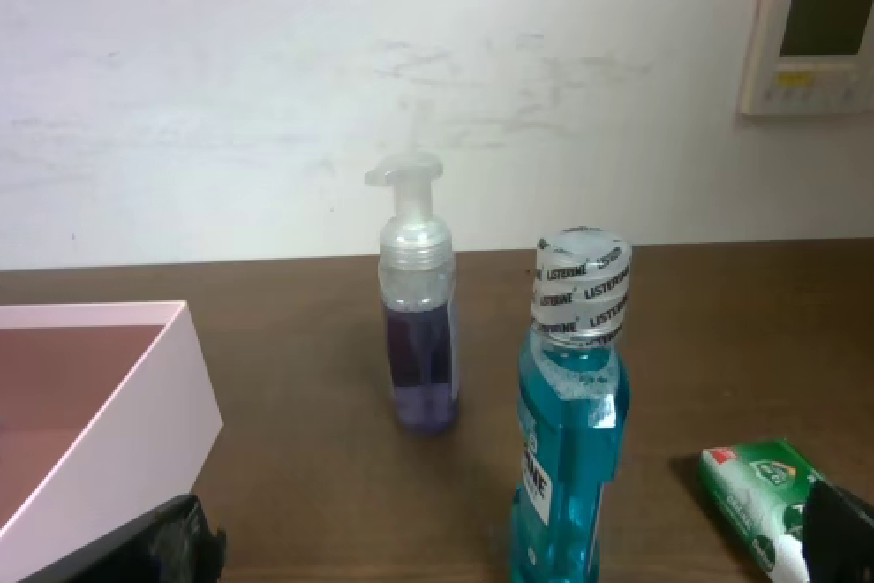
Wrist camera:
If a push sent the green packet at (760, 476) sliding toward the blue mouthwash bottle at (571, 370), which direction would it head from the camera's viewpoint, left or right?
A) right B) left
B)
After rotating the image 360 degrees, is the green packet at (760, 476) on the left or right of the blue mouthwash bottle at (571, 370)?
A) right B) left
A)
If the gripper traveled in a straight line from the camera to each object, which trip would be shorter, the blue mouthwash bottle at (571, 370) or the green packet at (760, 476)?
A) the green packet B) the blue mouthwash bottle
B)
